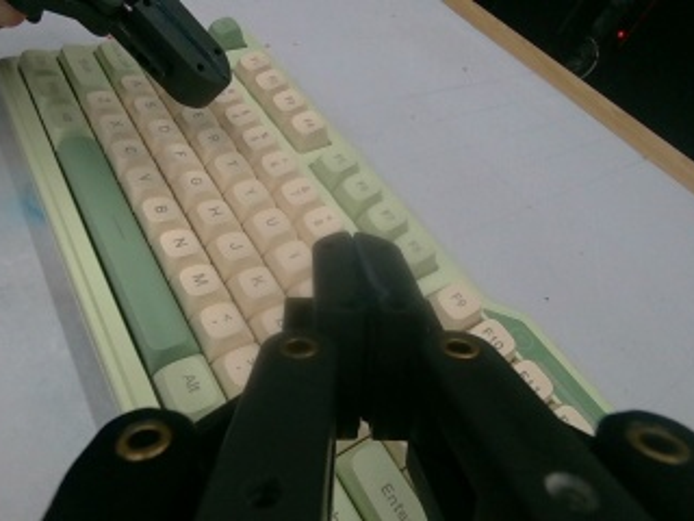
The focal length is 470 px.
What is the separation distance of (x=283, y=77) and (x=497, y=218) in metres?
0.15

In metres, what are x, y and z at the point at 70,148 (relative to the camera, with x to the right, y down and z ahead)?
(-0.119, -0.048, 0.194)

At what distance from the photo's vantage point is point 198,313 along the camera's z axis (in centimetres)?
16.1

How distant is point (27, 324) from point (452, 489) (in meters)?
0.17

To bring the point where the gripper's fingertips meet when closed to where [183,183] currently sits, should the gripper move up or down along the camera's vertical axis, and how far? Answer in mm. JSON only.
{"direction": "up", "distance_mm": 39}

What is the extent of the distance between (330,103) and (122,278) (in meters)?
0.20

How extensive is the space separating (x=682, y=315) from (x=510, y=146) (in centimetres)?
14.9

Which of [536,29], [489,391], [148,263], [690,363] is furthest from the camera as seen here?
[536,29]

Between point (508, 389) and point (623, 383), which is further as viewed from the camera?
point (623, 383)

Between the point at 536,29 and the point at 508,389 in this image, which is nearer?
the point at 508,389

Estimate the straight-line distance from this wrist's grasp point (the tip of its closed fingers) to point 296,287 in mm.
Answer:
69

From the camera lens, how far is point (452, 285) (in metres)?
0.19

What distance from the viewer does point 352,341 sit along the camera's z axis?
8.3 centimetres

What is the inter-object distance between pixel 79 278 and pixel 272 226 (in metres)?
0.07

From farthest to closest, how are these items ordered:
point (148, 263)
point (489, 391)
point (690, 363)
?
point (690, 363) > point (148, 263) > point (489, 391)

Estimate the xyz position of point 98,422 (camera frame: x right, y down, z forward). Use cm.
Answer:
(-8.6, 5.6, 15.6)

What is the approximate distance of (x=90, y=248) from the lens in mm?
173

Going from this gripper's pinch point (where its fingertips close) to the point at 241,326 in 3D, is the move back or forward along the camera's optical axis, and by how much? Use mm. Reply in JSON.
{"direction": "forward", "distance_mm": 49}

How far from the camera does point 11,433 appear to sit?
0.481 ft

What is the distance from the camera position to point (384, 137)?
31.0 centimetres

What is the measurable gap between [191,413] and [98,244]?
0.08 metres

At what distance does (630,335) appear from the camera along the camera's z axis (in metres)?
0.26

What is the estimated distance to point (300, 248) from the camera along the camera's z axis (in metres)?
0.19

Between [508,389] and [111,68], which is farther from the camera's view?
[111,68]

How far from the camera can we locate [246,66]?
0.25 meters

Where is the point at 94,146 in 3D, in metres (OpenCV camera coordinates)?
(-0.111, -0.050, 0.199)

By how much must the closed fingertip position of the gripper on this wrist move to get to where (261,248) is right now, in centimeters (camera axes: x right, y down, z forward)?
(-3.6, -1.1, 7.7)
